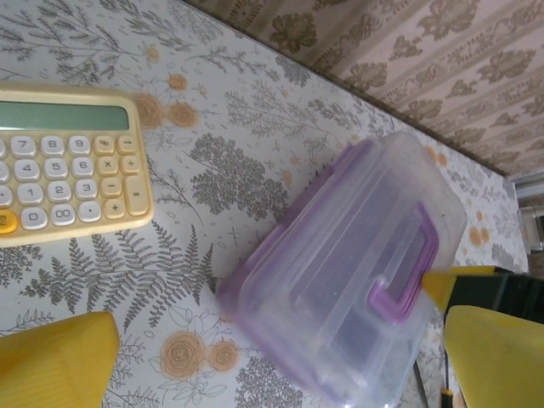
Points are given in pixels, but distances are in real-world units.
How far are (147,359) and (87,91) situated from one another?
0.777 feet

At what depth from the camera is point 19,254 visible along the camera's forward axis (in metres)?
0.252

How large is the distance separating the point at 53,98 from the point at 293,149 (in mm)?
261

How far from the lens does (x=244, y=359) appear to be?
0.328 metres

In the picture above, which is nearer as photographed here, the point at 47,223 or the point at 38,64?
the point at 47,223

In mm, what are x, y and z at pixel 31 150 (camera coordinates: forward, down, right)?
(251, -42, -187)

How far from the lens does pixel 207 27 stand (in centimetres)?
39.9

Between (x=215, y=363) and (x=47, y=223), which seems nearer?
(x=47, y=223)

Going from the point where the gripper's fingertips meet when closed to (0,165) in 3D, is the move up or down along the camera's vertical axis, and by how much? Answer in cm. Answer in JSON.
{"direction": "up", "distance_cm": 6.3}

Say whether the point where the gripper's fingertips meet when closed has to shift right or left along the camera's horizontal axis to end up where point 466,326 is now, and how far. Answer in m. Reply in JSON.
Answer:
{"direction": "right", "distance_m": 0.047}

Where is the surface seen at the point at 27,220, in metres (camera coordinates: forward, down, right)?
(0.240, 0.012, -0.181)

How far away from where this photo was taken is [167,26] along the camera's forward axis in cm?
36.9

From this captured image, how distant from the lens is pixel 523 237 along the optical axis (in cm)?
74.3

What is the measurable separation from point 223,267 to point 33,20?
28.6 cm

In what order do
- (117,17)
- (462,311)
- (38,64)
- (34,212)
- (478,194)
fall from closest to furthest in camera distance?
(462,311) < (34,212) < (38,64) < (117,17) < (478,194)

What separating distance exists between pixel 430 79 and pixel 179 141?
400 millimetres

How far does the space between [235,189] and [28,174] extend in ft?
0.610

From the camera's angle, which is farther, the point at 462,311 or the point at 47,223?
the point at 47,223

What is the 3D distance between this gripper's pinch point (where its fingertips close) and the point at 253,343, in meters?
0.266

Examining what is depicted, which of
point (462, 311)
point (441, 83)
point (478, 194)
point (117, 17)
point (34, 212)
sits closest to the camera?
point (462, 311)

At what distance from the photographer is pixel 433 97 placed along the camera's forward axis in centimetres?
54.8

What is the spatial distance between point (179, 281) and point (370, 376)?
0.192 m

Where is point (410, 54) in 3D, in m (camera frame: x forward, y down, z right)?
(0.468, -0.213, 0.194)

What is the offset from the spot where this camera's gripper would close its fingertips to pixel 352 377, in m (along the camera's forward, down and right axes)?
(0.190, 0.115, 0.065)

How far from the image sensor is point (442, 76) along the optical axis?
50.3cm

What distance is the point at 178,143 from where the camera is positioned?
1.131 ft

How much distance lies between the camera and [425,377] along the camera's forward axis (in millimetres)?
464
